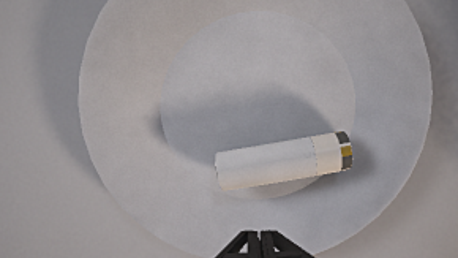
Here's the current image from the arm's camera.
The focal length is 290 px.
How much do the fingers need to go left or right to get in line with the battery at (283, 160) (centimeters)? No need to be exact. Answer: right by 2
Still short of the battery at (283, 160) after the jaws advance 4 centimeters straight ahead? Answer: yes
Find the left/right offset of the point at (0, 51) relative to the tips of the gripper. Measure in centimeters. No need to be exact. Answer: left by 16
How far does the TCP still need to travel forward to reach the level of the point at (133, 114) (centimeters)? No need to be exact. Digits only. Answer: 8
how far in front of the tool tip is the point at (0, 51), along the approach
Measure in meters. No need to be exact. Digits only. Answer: 0.09
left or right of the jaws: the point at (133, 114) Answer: left
